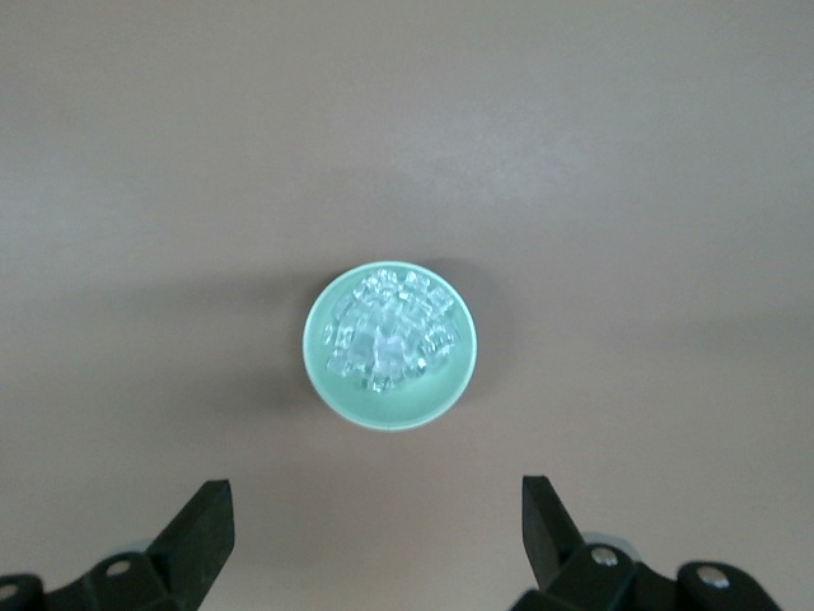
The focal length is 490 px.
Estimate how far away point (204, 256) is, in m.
0.420
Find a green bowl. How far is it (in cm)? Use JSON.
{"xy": [413, 404], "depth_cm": 40.6}
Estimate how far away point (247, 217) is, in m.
0.413
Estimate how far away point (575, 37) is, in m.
0.386
